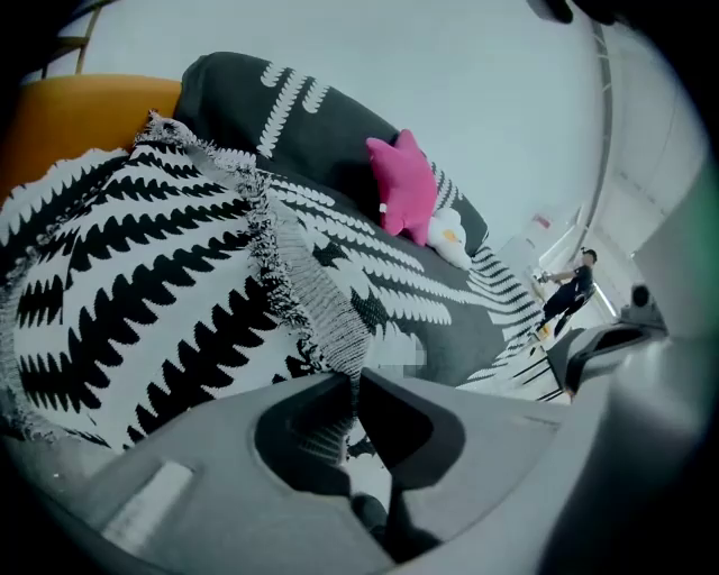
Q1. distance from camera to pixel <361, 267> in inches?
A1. 9.4

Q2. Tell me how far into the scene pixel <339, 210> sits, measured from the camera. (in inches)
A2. 13.8

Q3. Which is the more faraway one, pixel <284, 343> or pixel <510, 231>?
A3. pixel <510, 231>

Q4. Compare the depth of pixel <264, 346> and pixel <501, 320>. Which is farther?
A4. pixel <501, 320>

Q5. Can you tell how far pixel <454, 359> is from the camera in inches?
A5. 9.9

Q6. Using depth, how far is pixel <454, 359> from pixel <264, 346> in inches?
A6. 11.1

